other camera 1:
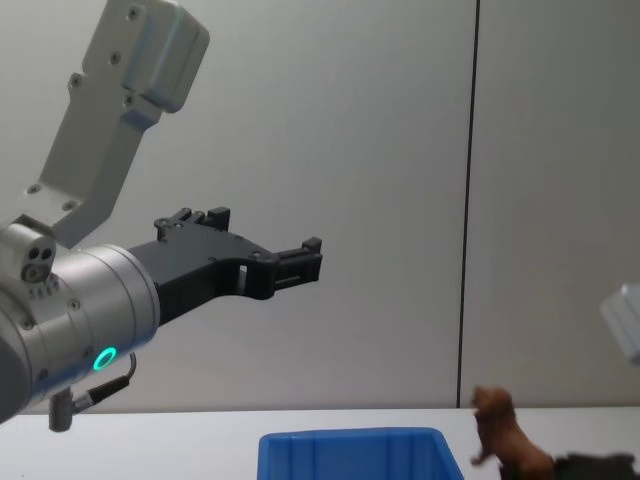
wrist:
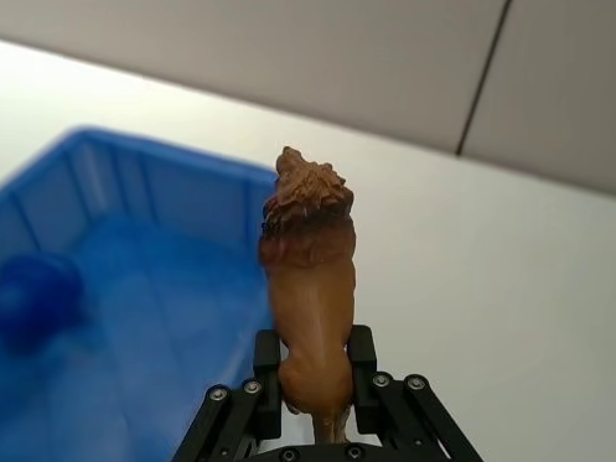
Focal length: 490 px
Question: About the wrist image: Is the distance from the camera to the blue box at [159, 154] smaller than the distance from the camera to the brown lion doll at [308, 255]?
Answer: No

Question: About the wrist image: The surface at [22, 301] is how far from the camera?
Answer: Measured from the camera, the surface at [22, 301] is 10in away.

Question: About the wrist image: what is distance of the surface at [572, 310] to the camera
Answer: The distance from the camera to the surface at [572, 310] is 13in.

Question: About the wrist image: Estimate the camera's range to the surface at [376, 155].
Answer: Relative to the camera, the surface at [376, 155] sits at a depth of 18in.

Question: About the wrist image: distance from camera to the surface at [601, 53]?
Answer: The z-distance from the camera to the surface at [601, 53] is 14in.

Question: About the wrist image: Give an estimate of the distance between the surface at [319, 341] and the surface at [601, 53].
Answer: The distance from the surface at [319, 341] to the surface at [601, 53] is 14in.

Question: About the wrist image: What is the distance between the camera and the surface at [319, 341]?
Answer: Seen from the camera, the surface at [319, 341] lies at a depth of 6in.

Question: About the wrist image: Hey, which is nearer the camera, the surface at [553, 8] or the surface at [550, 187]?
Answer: Out of the surface at [553, 8] and the surface at [550, 187], closest to the camera is the surface at [553, 8].

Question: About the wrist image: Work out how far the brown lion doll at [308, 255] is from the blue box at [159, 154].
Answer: The brown lion doll at [308, 255] and the blue box at [159, 154] sit about 7in from each other.

